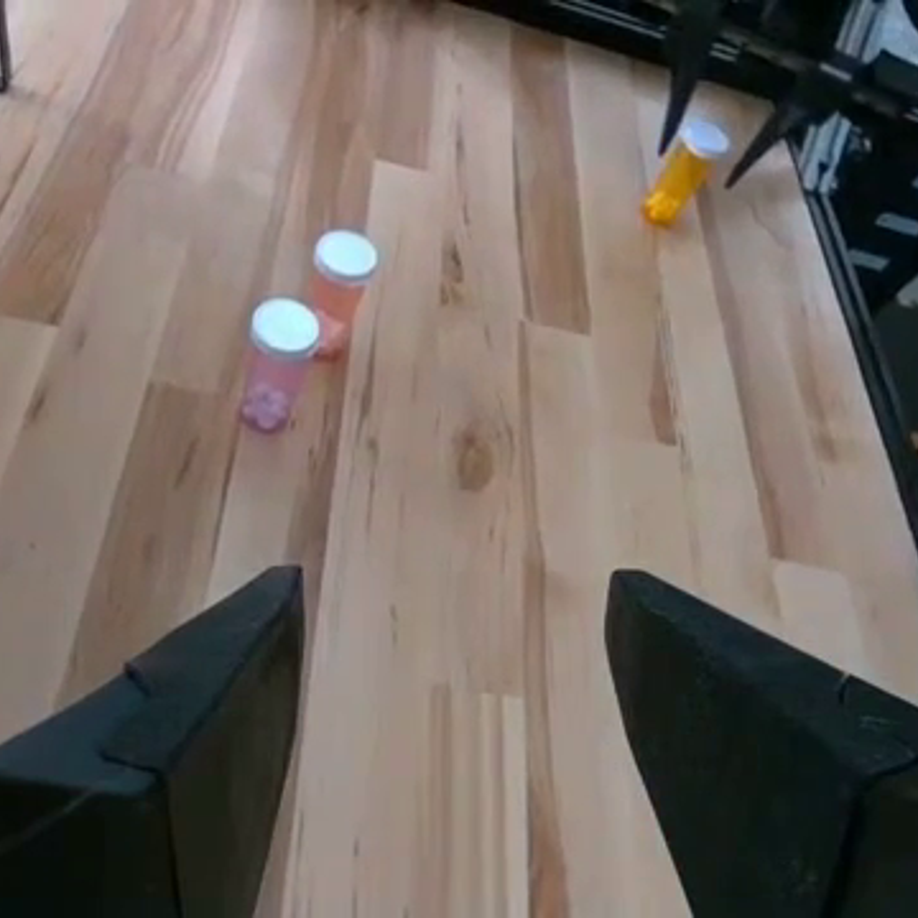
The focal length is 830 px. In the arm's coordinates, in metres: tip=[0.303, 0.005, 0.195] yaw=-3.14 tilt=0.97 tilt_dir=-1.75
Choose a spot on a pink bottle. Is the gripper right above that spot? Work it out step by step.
Pink bottle: at (284, 330)
Where the gripper would land: (269, 861)
Error right in the picture ≈ -0.018 m
Error up in the picture ≈ 0.179 m
Picture right, in the arm's axes = (cos(yaw), sin(yaw)) = (cos(-3.14), sin(-3.14)) = (-1.000, -0.002)
Picture up, in the arm's axes = (-sin(yaw), cos(yaw)) = (0.002, -1.000)
Move = error right · picture right + error up · picture up = -0.018 · (-1.000, -0.002) + 0.179 · (0.002, -1.000) = (0.018, -0.179) m
Goal = tip + move = (0.303, 0.005) + (0.018, -0.179) = (0.321, -0.174) m
Length of the move = √(0.018² + (-0.179)²) = 0.180 m
Lined up (within 0.02 m)? 0.180 ≥ 0.02, so no
